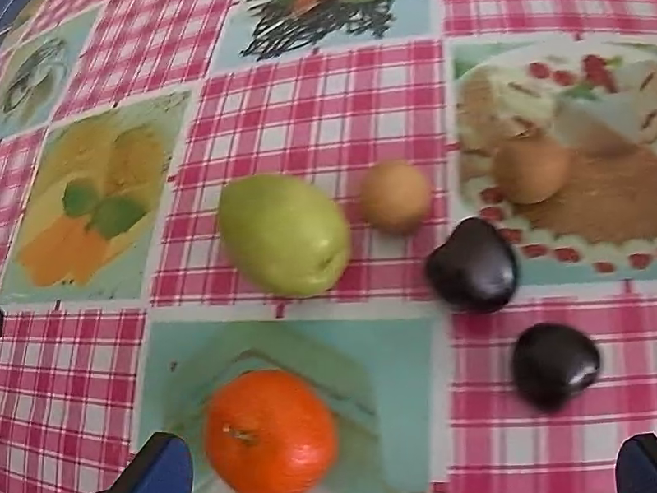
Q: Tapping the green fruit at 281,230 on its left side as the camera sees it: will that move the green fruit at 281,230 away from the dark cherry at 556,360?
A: no
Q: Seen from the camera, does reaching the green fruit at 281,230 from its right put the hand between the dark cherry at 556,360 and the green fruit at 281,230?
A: yes
